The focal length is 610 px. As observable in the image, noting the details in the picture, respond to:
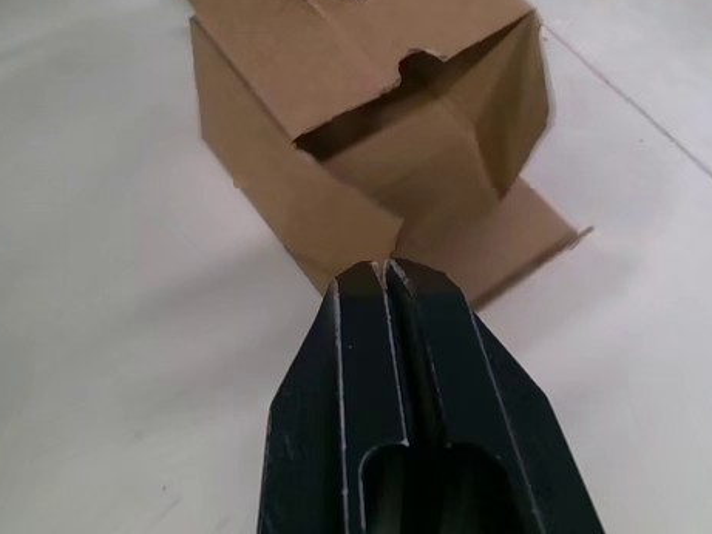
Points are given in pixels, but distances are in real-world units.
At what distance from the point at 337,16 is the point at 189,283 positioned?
10.2 cm

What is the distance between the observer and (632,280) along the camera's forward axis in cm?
22.0

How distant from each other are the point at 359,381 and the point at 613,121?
0.774ft

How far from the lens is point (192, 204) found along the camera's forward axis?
0.743ft

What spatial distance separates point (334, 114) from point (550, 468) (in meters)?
0.131

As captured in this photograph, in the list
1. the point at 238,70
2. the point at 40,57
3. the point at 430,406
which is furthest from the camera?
the point at 40,57

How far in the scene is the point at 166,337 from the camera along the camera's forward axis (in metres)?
0.199

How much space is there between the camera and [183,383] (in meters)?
0.192

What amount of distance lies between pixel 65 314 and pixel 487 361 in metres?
0.172

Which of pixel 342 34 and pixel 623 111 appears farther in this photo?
pixel 623 111

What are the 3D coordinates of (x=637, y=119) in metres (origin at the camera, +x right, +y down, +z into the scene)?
(0.121, -0.064, 0.264)

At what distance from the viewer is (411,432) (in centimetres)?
6.4

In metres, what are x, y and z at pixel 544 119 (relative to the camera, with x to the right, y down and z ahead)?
(0.066, -0.052, 0.214)

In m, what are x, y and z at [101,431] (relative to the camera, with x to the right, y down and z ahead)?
(-0.078, 0.050, 0.182)

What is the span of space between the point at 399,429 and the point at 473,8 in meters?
0.172

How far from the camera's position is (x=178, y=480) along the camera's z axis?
0.177m

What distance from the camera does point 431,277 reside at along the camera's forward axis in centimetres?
8.4

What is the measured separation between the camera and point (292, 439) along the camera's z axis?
0.062 metres

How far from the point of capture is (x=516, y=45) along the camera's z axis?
0.206 meters

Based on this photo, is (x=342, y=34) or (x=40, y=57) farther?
(x=40, y=57)

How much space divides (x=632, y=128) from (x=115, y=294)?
21.8 centimetres

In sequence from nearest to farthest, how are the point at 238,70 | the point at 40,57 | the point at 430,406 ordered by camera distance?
the point at 430,406 → the point at 238,70 → the point at 40,57

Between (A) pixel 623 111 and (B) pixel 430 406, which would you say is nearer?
(B) pixel 430 406
